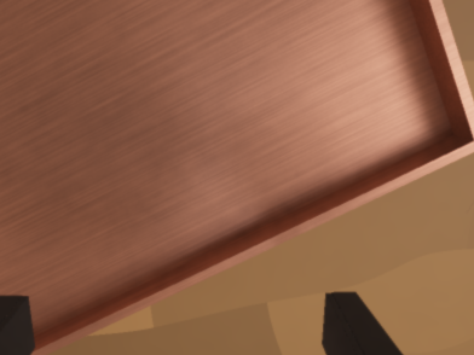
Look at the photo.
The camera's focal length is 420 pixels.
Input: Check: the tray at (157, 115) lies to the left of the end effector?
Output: yes
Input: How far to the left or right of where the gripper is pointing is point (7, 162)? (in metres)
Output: left: 0.073 metres
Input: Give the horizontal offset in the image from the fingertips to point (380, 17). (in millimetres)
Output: right: 77 millimetres
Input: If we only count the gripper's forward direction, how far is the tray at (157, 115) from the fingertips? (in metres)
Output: 0.058 metres
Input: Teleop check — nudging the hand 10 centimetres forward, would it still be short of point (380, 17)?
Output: no
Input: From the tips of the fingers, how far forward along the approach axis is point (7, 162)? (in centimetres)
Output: 5.6 centimetres
